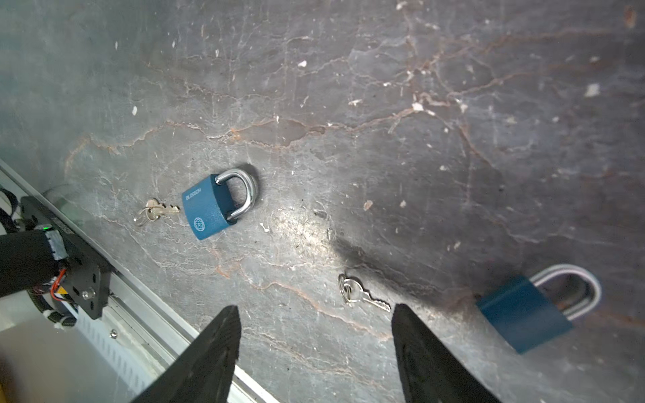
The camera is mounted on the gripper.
lateral correction for the silver key seen at (x=350, y=286) ... Right by 2 cm
range to the blue padlock seen at (x=525, y=316) from gripper tips ... 9 cm
TCP approach offset of the silver key seen at (x=350, y=286) ... 4 cm
